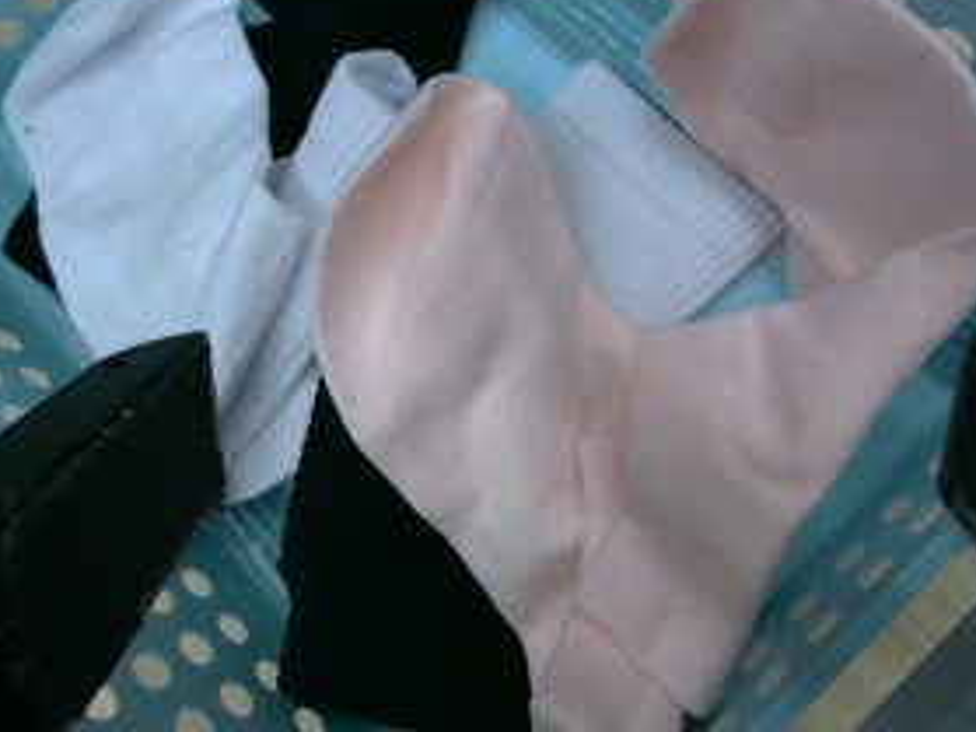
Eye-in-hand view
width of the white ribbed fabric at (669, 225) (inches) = 1.6
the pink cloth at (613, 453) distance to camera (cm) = 17.4
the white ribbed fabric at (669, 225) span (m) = 0.069
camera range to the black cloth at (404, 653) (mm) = 178
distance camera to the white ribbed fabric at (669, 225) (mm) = 200
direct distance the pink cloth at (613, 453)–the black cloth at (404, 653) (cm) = 6.8
